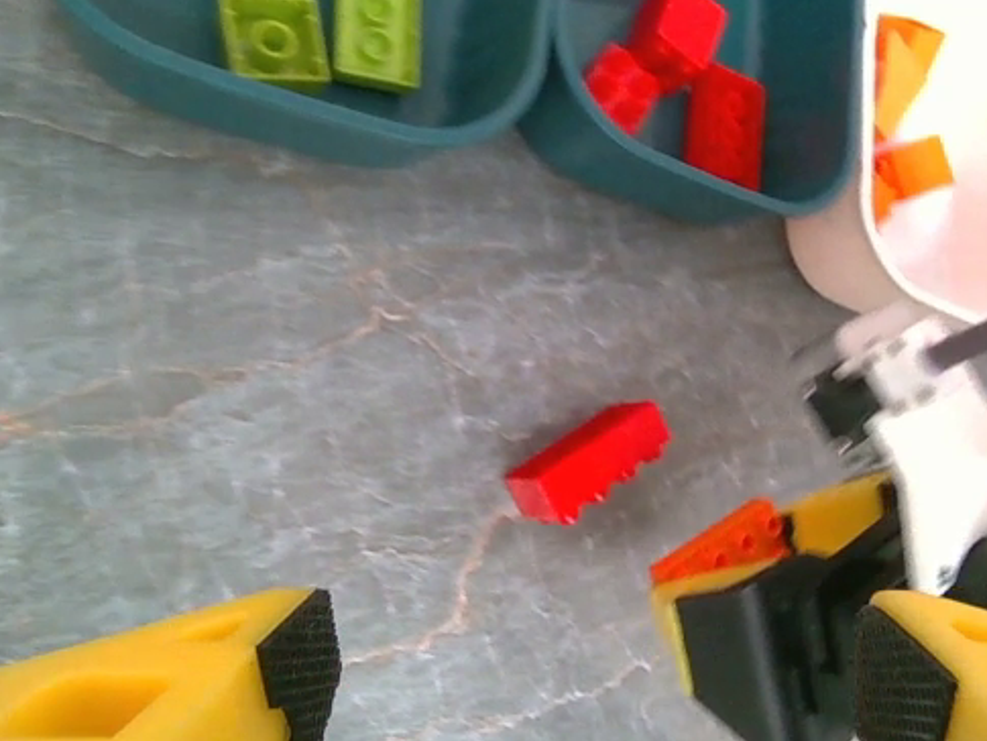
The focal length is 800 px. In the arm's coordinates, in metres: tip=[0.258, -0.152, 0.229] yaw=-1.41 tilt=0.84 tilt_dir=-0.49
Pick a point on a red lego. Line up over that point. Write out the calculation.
Red lego: at (589, 463)
Where the gripper would land: (244, 535)
Error right in the image: about 0.120 m
Error up in the image: about 0.025 m
Image right, in the arm's axes = (cos(yaw), sin(yaw)) = (cos(-1.41), sin(-1.41)) = (0.160, -0.987)
Image up, in the arm's axes = (-sin(yaw), cos(yaw)) = (0.987, 0.160)
Move = error right * image right + error up * image up = 0.120 * (0.160, -0.987) + 0.025 * (0.987, 0.160) = (0.044, -0.114) m
New position = tip + move = (0.258, -0.152) + (0.044, -0.114) = (0.302, -0.266) m
Distance to move = sqrt(0.044^2 + (-0.114)^2) = 0.122 m
Lined up to begin with (within 0.02 m)? 0.122 >= 0.02, so no
